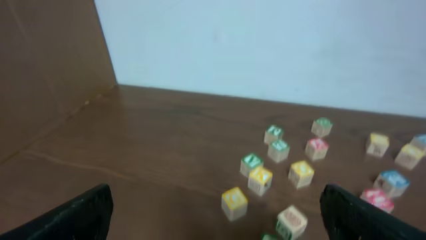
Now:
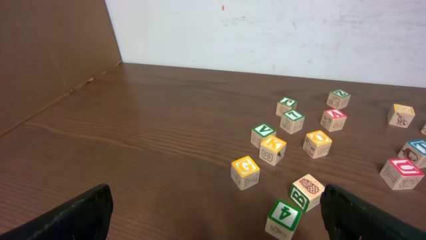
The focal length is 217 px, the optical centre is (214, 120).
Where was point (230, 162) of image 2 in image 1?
[220, 192]
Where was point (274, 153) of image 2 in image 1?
[261, 183]
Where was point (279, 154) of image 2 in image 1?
[266, 185]
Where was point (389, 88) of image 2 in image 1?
[368, 115]
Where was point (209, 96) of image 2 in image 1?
[201, 122]
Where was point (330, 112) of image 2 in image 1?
[313, 142]
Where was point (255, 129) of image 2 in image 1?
[244, 160]
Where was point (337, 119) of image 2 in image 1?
[320, 149]
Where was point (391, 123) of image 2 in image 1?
[368, 151]
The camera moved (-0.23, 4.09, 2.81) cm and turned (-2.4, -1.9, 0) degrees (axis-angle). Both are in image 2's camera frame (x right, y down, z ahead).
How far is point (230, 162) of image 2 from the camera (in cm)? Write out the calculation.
In image 1: (220, 192)
Lens distortion: small
With the camera's turn undone = (220, 192) rotated by (2.4, 1.9, 0) degrees = (227, 182)
Parallax in y = 182 - 162 = 20 px
Pixels from centre = 182 - 120 = 62 px
Depth = (focal length × move down - pixels from centre × move ahead) / parallax = (217 × 4.09 - 62 × 2.81) / 20 = (887.53 - 174.22) / 20 = 713.31 / 20 = 35.7 cm
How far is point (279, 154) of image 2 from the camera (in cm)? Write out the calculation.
In image 1: (266, 185)
Lens distortion: small
With the camera's turn undone = (266, 185) rotated by (2.4, 1.9, 0) degrees = (273, 176)
Parallax in y = 176 - 154 = 22 px
Pixels from centre = 176 - 120 = 56 px
Depth = (focal length × move down - pixels from centre × move ahead) / parallax = (217 × 4.09 - 56 × 2.81) / 22 = (887.53 - 157.36) / 22 = 730.17 / 22 = 33.2 cm
